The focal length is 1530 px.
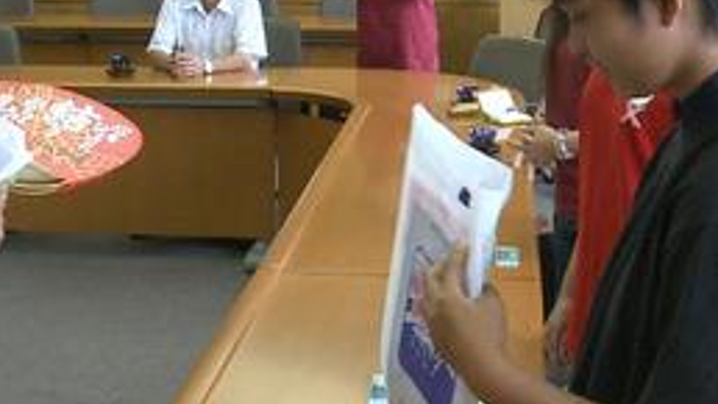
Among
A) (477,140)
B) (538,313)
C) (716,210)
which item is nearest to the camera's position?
(716,210)

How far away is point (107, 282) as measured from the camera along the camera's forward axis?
5.77 meters

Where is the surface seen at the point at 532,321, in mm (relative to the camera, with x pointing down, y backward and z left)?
(218, -2810, -316)

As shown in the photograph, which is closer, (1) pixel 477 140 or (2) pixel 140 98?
(1) pixel 477 140

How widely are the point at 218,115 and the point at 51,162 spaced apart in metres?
3.85

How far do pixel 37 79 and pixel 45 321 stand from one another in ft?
3.55

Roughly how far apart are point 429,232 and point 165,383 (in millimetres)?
3376

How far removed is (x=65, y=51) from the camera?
849 cm

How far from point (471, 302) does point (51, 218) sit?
16.7ft

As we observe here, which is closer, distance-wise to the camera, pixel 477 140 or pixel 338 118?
pixel 477 140

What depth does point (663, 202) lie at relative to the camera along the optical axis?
1167 mm

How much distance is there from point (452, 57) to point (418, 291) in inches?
331

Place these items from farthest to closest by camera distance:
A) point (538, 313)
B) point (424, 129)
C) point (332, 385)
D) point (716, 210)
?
point (538, 313)
point (332, 385)
point (424, 129)
point (716, 210)

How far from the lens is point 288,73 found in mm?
6105

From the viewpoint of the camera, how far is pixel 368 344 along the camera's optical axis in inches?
102

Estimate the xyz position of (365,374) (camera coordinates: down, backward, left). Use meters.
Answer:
(0.27, -2.42, -0.01)

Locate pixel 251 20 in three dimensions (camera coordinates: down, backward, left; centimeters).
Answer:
(-73, -617, 43)

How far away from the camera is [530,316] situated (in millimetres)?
2841

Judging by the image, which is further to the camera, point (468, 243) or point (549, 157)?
point (549, 157)

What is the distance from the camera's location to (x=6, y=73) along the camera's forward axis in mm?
6163

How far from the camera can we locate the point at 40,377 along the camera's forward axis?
468 cm

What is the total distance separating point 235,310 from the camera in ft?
9.12

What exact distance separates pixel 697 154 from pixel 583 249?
121cm
